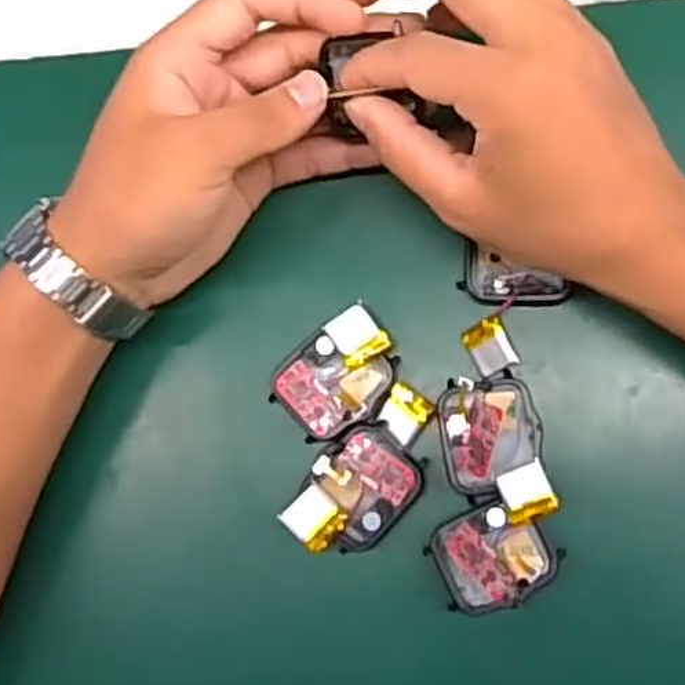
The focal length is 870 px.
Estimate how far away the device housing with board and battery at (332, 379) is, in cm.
34.9
